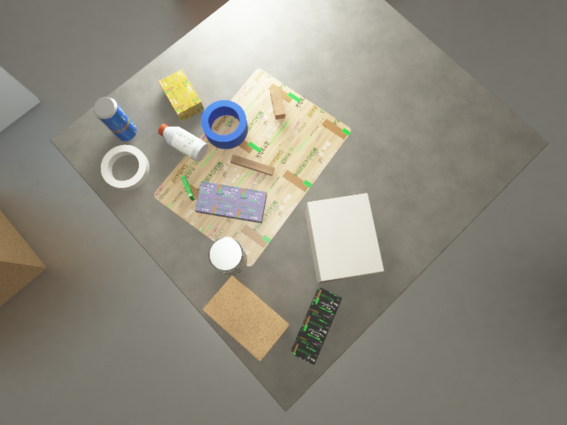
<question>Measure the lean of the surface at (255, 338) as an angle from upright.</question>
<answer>90°</answer>
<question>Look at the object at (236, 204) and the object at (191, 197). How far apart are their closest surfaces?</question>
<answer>1 cm</answer>
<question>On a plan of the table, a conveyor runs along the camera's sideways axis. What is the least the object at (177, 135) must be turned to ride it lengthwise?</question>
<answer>31°</answer>
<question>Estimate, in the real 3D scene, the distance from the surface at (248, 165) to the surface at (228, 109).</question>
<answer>15 cm</answer>
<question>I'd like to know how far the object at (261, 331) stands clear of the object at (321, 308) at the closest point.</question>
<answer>3 cm</answer>
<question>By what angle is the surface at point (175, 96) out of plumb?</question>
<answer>90°</answer>
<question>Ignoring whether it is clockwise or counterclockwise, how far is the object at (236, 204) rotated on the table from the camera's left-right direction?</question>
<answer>10°</answer>
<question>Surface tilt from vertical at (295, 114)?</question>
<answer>90°</answer>
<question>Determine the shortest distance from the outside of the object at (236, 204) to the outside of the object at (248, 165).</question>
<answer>5 cm</answer>
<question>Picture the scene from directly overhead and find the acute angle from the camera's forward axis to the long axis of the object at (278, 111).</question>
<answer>13°</answer>
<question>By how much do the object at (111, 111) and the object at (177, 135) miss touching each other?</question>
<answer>6 cm</answer>
